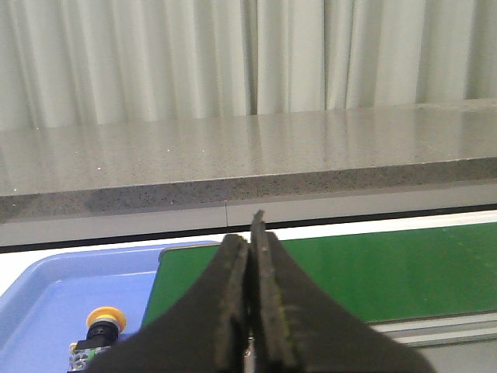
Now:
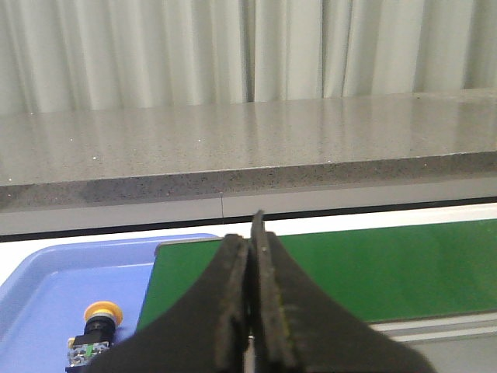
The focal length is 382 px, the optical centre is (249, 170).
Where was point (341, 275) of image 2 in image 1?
[347, 277]
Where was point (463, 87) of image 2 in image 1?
[465, 97]
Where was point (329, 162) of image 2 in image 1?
[334, 169]
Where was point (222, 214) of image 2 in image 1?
[226, 223]
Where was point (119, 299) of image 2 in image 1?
[123, 307]
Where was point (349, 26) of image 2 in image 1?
[351, 39]
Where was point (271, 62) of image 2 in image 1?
[274, 75]
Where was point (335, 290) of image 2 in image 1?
[342, 292]
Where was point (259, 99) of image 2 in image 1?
[263, 111]
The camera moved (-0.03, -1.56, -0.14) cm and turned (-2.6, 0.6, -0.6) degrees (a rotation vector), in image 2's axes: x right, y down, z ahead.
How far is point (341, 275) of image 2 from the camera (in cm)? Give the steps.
In image 1: (347, 277)
Lens distortion: small
With the camera's turn undone = (347, 277) rotated by (2.6, -0.6, 0.6) degrees = (341, 259)
Shift in y = 259 − 275 = -16 px
Pixels from centre = 259 − 170 = 89 px
Depth = (focal length × move down − pixels from centre × move ahead) / shift = (382 × (-1.56) − 89 × (-0.14)) / (-16) = (-595.92 − (-12.46)) / (-16) = -583.46 / (-16) = 36.5 cm
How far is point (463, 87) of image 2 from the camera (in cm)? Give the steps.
In image 1: (465, 97)
Lens distortion: small
With the camera's turn undone = (465, 97) rotated by (2.6, -0.6, 0.6) degrees = (463, 82)
Shift in y = 82 − 87 = -5 px, too small to triangulate
Depth by eye ≈ 120.8 cm
